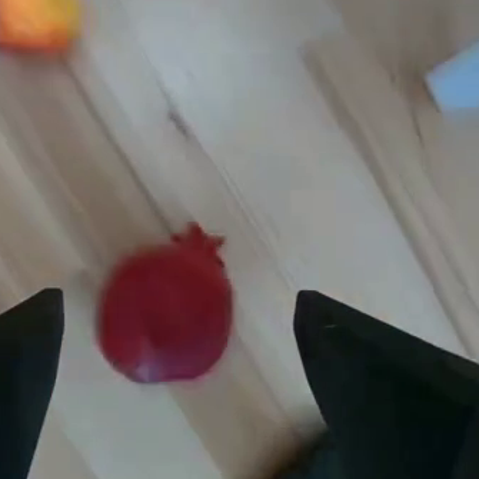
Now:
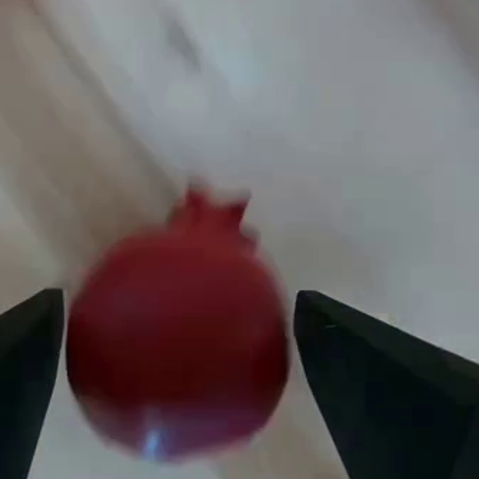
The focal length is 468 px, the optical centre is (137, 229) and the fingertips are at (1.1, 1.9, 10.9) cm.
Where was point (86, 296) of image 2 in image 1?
[108, 290]
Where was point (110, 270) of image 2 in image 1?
[126, 275]
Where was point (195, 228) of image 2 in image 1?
[187, 252]
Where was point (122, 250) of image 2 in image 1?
[135, 262]
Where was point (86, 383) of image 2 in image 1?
[106, 338]
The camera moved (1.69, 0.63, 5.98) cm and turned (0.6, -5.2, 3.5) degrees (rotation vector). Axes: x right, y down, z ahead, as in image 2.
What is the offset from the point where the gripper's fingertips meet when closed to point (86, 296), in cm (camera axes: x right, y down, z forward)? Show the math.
Same point in image 1: (108, 290)
Lens distortion: small
With the camera's turn undone = (108, 290) rotated by (-0.6, 5.2, -3.5) degrees = (154, 295)
Disparity in x = 154 − 86 = 68 px
Pixels from centre = 154 − 137 = 17 px
Depth = (focal length × move right − pixels from centre × move ahead) ÷ disparity = (468 × 1.69 − 17 × 5.98) ÷ 68 = (790.92 − 101.66) ÷ 68 = 689.26 ÷ 68 = 10.1 cm
Right of the camera = (x − centre x) × depth ÷ focal length = (86 − 137) × 10.1 ÷ 468 = -1.1 cm
Down from the camera = (y − centre y) × depth ÷ focal length = (296 − 229) × 10.1 ÷ 468 = 1.4 cm
From the fingertips = (right, down, depth) − fingertips = (-1.1, 1.4, 10.1) − (1.1, 1.9, 10.9) = (-2.2, -0.5, -0.8) cm
Between the fingers? maybe
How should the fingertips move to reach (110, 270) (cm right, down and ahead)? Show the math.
Same point in image 1: (126, 275)
Lens distortion: small
With the camera's turn undone = (126, 275) rotated by (-0.6, 5.2, -3.5) degrees = (172, 279)
Disparity in x = 172 − 110 = 62 px
Pixels from centre = 172 − 137 = 35 px
Depth = (focal length × move right − pixels from centre × move ahead) ÷ disparity = (468 × 1.69 − 35 × 5.98) ÷ 62 = (790.92 − 209.3) ÷ 62 = 581.62 ÷ 62 = 9.4 cm
Right of the camera = (x − centre x) × depth ÷ focal length = (110 − 137) × 9.4 ÷ 468 = -0.5 cm
Down from the camera = (y − centre y) × depth ÷ focal length = (270 − 229) × 9.4 ÷ 468 = 0.8 cm
From the fingertips = (right, down, depth) − fingertips = (-0.5, 0.8, 9.4) − (1.1, 1.9, 10.9) = (-1.6, -1.1, -1.5) cm
Between the fingers? maybe
